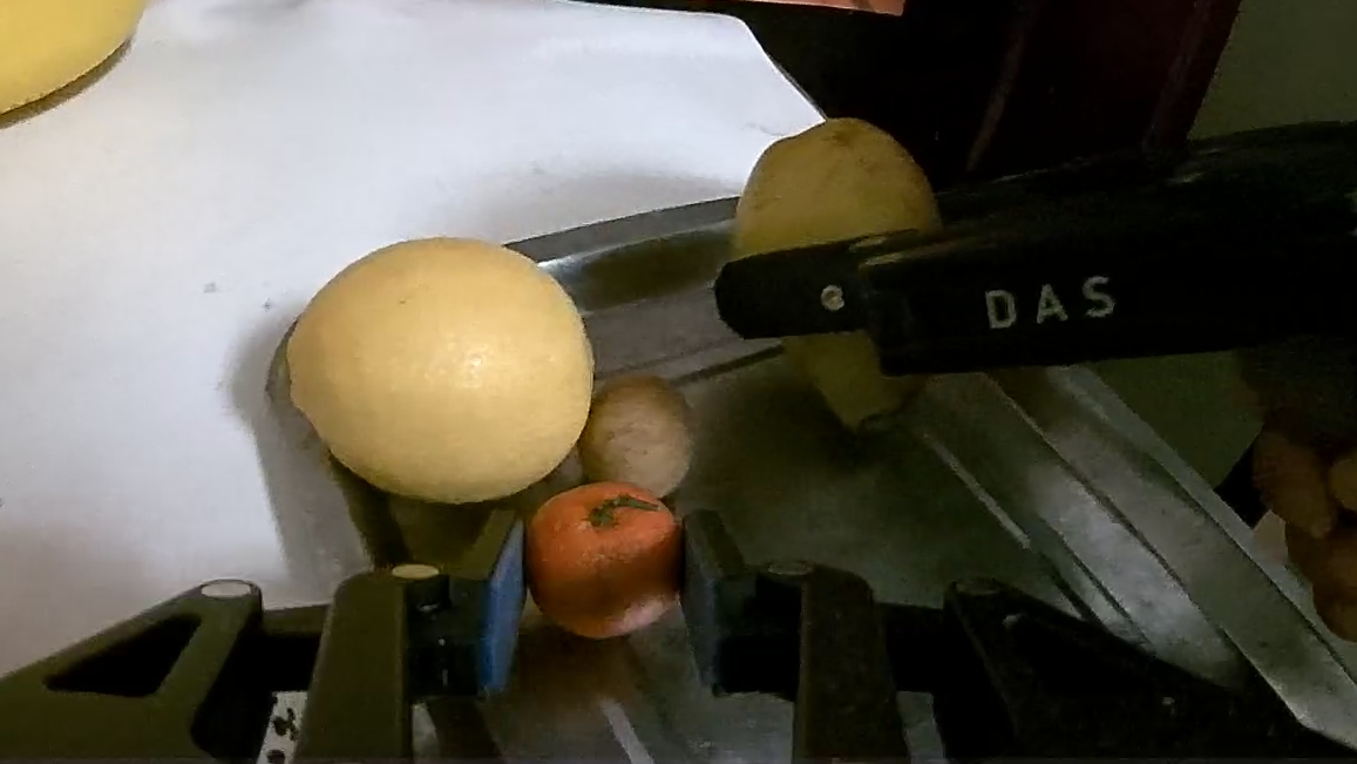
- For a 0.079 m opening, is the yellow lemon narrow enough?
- Yes.
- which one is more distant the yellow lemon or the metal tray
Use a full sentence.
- When the yellow lemon and the metal tray are compared by camera distance, the farther is the metal tray.
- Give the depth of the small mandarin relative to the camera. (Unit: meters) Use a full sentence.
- The photo places the small mandarin at a depth of 0.140 m.
